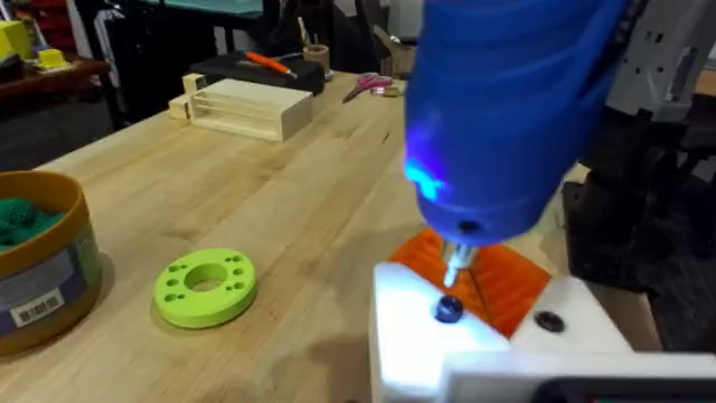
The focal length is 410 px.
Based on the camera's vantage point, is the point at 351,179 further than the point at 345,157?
No

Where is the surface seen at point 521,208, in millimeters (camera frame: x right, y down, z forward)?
(39, 1, 95)

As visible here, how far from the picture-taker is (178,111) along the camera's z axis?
735mm

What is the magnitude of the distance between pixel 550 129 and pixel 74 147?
2.935 metres

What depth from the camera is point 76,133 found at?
8.585 ft

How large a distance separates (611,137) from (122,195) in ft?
1.848

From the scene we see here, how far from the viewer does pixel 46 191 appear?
37.4cm

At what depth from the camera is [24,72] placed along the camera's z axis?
1.256 metres

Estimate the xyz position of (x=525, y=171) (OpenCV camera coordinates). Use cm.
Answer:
(3.7, -0.7, 8.7)

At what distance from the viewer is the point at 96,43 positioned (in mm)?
2104

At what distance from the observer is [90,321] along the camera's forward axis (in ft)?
1.149

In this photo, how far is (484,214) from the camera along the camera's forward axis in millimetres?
96

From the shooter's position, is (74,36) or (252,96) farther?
(74,36)

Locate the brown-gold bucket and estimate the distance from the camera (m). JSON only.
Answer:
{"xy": [40, 269], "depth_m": 0.297}

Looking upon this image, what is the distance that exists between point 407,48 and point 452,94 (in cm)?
153.2

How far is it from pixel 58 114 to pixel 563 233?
3404 millimetres

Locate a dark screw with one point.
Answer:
(449,310)

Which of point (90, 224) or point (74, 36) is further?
point (74, 36)

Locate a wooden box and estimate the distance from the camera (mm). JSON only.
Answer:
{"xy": [242, 106], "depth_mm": 685}

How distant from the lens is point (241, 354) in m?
0.327

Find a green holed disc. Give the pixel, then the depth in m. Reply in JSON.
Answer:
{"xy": [206, 284], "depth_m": 0.387}
